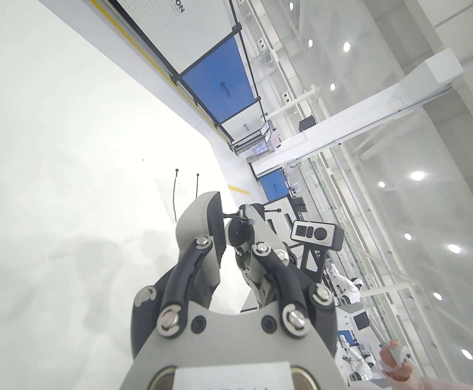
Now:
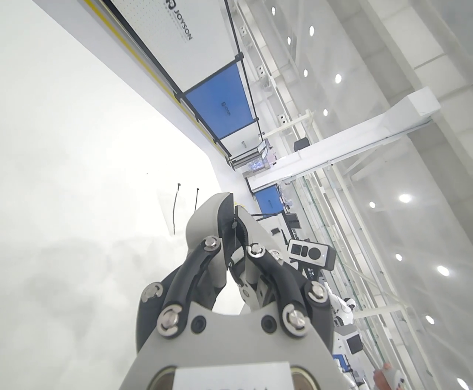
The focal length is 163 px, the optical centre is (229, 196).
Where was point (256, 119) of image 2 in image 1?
[258, 99]
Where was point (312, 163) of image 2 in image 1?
[318, 143]
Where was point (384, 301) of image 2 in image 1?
[392, 280]
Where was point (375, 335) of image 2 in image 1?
[382, 312]
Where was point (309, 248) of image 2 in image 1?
[314, 228]
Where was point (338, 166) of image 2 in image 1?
[346, 145]
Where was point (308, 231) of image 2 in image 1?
[314, 214]
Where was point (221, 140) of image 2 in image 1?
[222, 124]
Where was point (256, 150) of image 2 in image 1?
[259, 132]
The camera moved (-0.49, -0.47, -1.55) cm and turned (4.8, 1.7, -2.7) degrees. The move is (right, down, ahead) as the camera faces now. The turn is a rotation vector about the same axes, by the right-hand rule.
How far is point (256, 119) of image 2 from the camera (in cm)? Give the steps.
Same point in image 1: (258, 99)
Lens distortion: small
With the camera's turn undone = (258, 99) rotated by (-4.8, -1.7, 2.7) degrees = (256, 118)
Parallax in y = 118 - 119 = -1 px, too small to triangulate
Depth ~ 239.5 cm
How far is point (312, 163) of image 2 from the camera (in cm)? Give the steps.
Same point in image 1: (318, 143)
Lens distortion: small
With the camera's turn undone = (318, 143) rotated by (-4.8, -1.7, 2.7) degrees = (312, 162)
Parallax in y = 162 - 163 = -1 px, too small to triangulate
Depth ~ 316.5 cm
